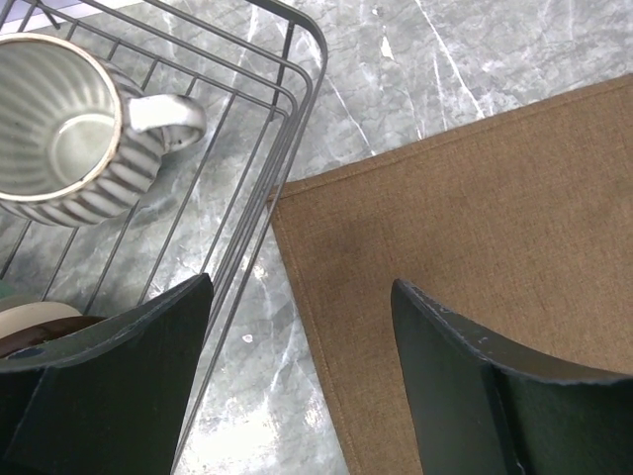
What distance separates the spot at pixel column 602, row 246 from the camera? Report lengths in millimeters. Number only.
320
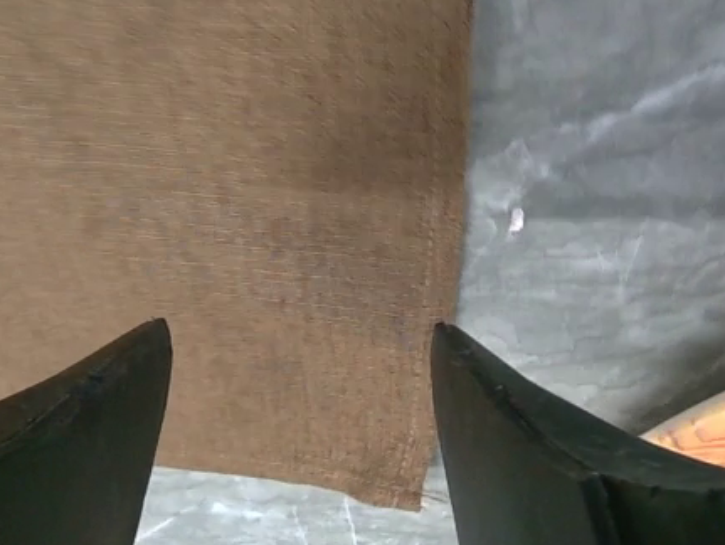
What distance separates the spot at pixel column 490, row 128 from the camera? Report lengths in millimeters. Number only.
161
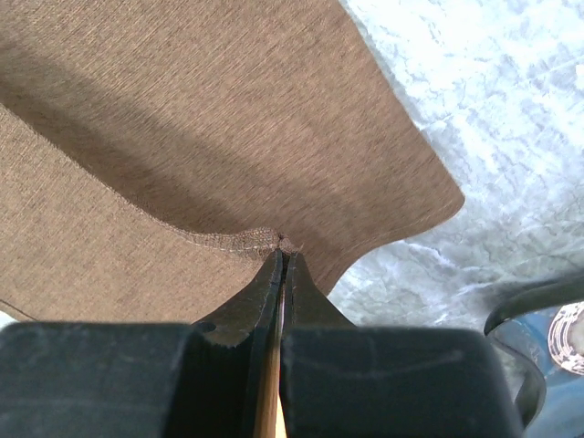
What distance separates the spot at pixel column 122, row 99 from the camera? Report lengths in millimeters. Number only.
186
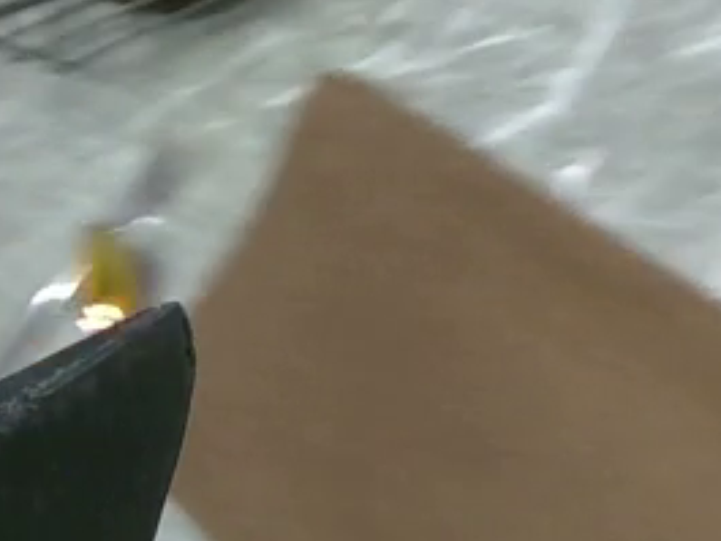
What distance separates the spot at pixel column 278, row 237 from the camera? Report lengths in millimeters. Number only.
585
